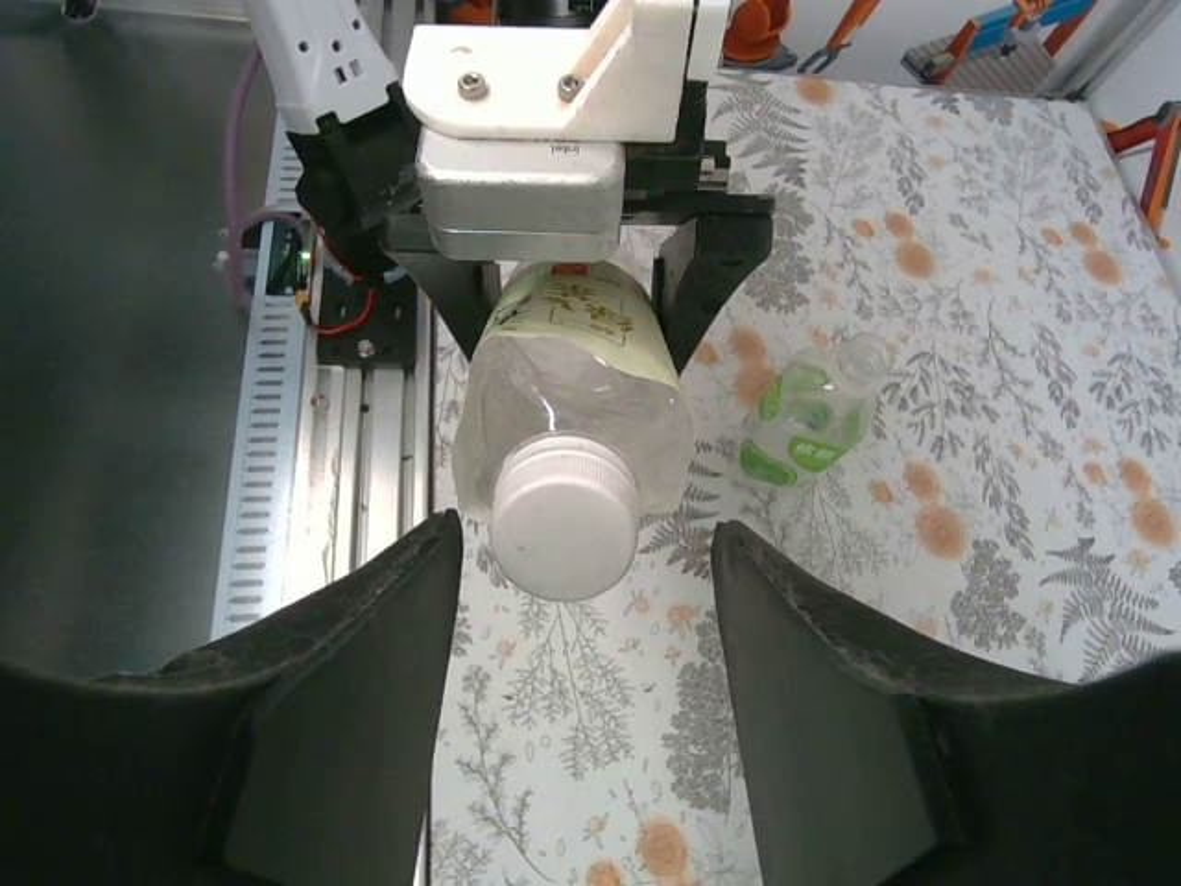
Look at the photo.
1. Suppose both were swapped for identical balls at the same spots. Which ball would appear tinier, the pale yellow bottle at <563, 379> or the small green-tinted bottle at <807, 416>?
the small green-tinted bottle
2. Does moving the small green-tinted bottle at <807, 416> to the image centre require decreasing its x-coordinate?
yes
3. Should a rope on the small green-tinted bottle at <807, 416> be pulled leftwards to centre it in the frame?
yes
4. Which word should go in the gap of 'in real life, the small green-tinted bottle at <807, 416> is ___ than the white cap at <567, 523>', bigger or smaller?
bigger
